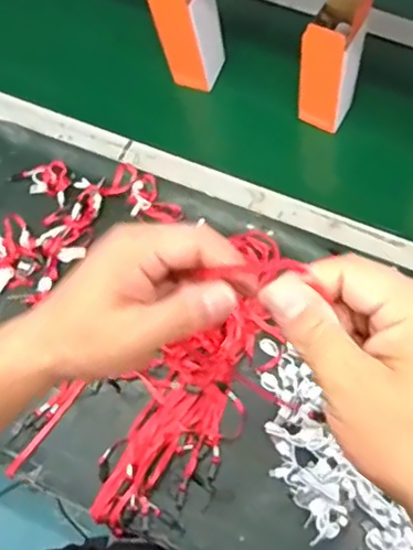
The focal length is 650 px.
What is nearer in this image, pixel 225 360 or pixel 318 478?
pixel 318 478

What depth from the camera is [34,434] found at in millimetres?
803

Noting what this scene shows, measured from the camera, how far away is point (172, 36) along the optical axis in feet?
2.780

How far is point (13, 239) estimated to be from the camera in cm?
87.8

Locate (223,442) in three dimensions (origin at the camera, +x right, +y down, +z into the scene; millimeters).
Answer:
(22, 193, 769)

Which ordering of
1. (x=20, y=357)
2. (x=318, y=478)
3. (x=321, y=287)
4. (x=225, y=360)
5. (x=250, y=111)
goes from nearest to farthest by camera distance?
1. (x=321, y=287)
2. (x=20, y=357)
3. (x=318, y=478)
4. (x=225, y=360)
5. (x=250, y=111)

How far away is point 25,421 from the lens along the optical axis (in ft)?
2.651

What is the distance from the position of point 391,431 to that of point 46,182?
0.732 metres

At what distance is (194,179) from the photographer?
910mm

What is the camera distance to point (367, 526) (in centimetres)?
70.5

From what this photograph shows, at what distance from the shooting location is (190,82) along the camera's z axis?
36.98 inches

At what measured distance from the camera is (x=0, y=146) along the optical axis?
37.38 inches

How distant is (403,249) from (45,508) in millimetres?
1063

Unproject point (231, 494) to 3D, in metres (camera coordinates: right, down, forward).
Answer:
(0.030, 0.244, 0.743)

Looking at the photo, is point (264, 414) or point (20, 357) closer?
point (20, 357)

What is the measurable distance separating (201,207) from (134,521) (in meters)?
0.394

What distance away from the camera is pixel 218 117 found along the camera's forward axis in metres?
1.115

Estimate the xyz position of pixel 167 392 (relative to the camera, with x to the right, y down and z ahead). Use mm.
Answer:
(-44, 139, 796)

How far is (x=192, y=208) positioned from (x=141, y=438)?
30.3cm

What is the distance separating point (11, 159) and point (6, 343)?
2.017 ft

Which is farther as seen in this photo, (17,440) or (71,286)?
(17,440)

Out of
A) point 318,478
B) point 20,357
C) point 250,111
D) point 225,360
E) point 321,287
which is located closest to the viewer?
point 321,287

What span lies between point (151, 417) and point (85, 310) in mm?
438
